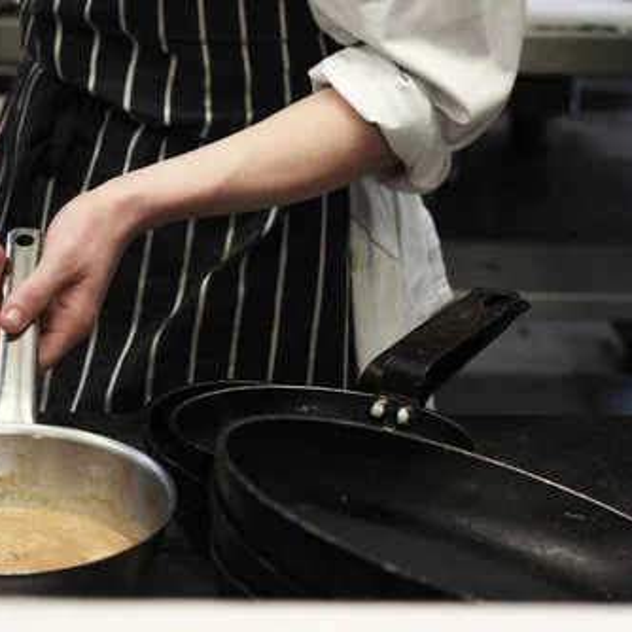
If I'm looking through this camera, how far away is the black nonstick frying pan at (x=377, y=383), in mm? 1593 mm
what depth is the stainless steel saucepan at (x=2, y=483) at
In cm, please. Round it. 152 cm
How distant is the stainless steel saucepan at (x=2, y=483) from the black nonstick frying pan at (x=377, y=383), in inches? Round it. 11 in
